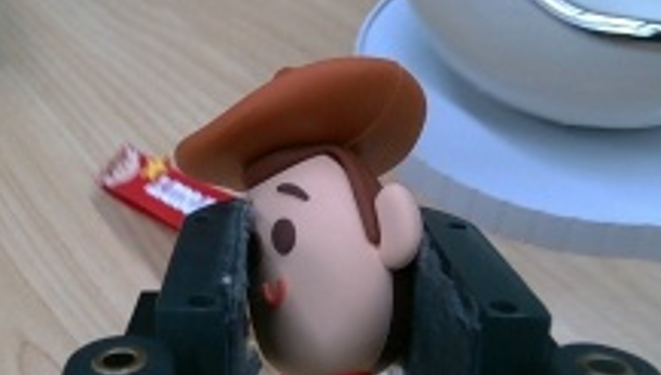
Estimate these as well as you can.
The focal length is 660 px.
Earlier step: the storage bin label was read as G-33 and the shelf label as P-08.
Which has more distance from the camera: the spot at pixel (141, 120) or the spot at pixel (458, 263)?
=> the spot at pixel (141, 120)
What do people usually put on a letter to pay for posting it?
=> A postage stamp
Estimate depth: the cowboy figurine near (327, 251). I need it in centimeters. Roughly is fine.
=> 9 centimetres
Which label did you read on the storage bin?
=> The storage bin label was G-33.
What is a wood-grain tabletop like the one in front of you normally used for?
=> It is normally used as a flat surface for placing things or working on.
Estimate the true distance between the spot at pixel (482, 141) and the cowboy figurine near (327, 251). I need it in centimeters. Roughly is fine.
=> 15 centimetres
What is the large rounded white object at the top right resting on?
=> A flat pale disc with a ridged edge
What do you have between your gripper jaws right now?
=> I have a toy figurine wearing a brown cowboy hat between my jaws.
If you measured straight from the spot at pixel (565, 315) to the spot at pixel (62, 196) with a ruler, what would you get, in centimeters? Roughly is fine.
=> 17 centimetres
